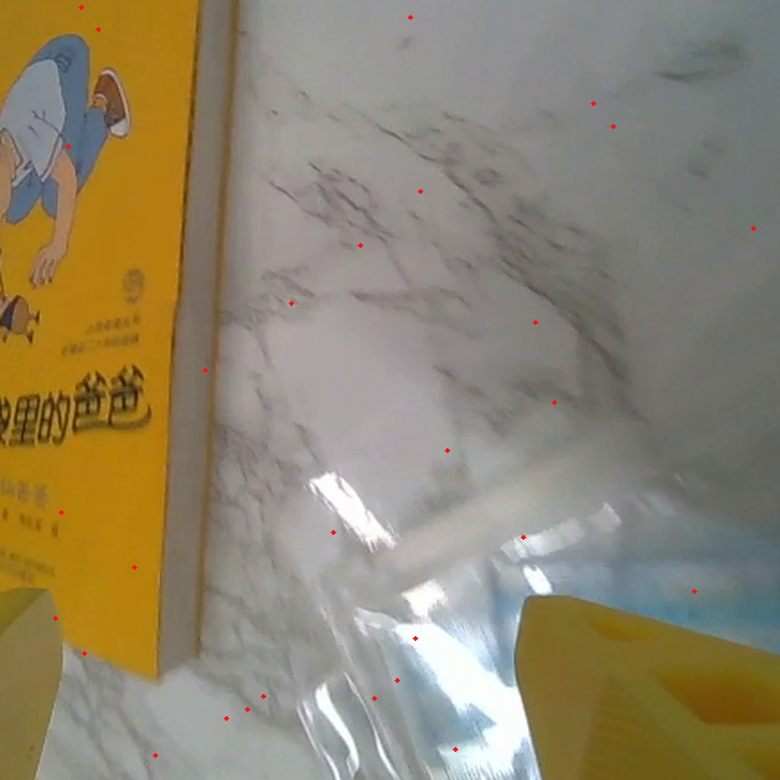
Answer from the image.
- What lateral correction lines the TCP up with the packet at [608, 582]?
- Maybe 6.3 centimeters right.
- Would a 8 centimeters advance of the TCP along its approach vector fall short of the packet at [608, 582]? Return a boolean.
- false
